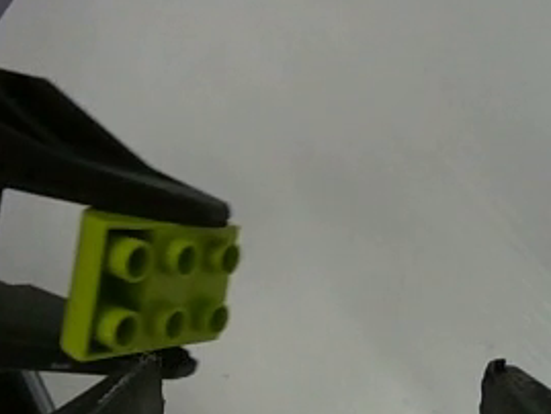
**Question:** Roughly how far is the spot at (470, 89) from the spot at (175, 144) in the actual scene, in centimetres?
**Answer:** About 20.6 cm.

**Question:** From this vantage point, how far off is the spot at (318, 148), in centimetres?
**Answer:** It's 46.3 cm away.

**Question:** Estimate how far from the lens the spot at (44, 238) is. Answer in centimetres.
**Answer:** 59.6 cm, roughly.

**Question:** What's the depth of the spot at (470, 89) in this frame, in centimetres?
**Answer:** That's 41.3 cm.

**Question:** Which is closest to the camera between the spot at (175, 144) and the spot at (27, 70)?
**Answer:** I'd say the spot at (175, 144).

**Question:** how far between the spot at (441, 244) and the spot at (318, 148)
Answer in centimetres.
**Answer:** roughly 9.9 cm

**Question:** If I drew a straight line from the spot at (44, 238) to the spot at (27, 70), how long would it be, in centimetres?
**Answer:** About 14.8 cm apart.

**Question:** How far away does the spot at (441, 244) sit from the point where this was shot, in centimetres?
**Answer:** The depth is 40.2 cm.

